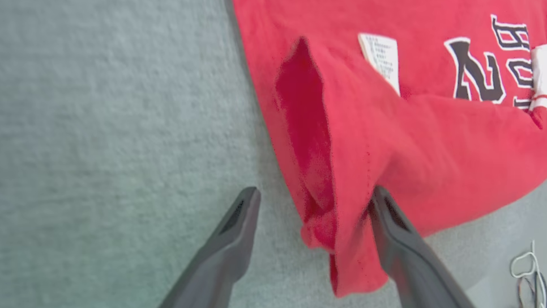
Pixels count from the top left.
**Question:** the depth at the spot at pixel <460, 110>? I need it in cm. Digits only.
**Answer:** 14.8

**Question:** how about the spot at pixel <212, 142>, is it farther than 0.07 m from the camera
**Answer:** Yes.

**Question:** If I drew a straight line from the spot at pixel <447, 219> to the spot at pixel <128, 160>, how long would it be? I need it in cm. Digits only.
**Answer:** 14.9

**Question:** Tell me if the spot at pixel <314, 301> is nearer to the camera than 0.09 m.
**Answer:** No.

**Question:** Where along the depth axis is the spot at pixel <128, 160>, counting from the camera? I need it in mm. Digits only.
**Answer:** 89

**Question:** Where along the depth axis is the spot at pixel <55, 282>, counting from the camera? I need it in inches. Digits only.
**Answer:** 3.1

